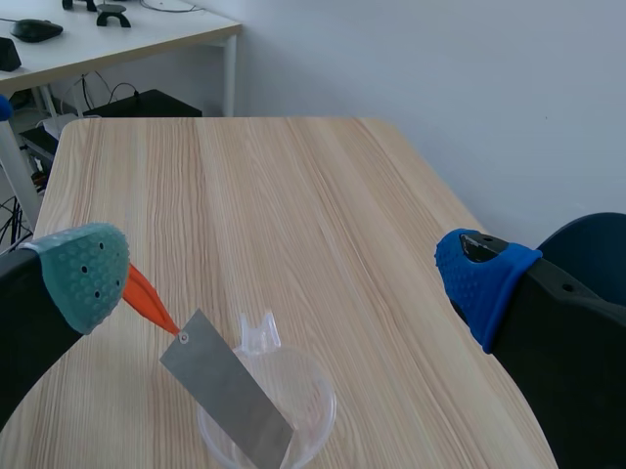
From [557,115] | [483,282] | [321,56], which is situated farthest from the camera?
[321,56]

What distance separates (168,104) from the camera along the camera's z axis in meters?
1.32

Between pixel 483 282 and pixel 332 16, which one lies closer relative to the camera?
pixel 483 282

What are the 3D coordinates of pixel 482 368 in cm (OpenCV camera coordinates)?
(17.3, 14.5, 40.2)

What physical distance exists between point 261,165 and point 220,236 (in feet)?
0.57

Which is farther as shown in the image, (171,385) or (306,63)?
(306,63)

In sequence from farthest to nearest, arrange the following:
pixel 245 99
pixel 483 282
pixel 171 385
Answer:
pixel 245 99, pixel 171 385, pixel 483 282

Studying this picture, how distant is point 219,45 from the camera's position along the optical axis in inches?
48.69

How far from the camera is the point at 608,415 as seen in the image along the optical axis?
6.8cm

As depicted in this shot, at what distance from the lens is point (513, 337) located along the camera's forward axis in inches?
3.54

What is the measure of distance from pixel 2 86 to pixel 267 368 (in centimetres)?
85.5

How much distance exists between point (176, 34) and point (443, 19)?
29.30 inches

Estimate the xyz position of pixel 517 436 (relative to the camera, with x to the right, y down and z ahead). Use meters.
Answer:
(0.186, 0.192, 0.354)

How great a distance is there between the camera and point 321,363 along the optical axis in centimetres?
38.0

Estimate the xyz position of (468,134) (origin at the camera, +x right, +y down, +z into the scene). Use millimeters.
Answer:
(328, -217, 841)

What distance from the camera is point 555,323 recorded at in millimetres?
77

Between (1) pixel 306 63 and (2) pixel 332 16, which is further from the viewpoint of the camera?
(1) pixel 306 63

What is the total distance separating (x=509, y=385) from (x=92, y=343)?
0.42 metres

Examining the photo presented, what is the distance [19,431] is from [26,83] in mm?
785

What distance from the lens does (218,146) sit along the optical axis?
0.64 meters

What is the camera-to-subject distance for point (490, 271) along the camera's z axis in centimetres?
9.3

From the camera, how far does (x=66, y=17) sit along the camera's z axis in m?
1.05

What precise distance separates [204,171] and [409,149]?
0.38m
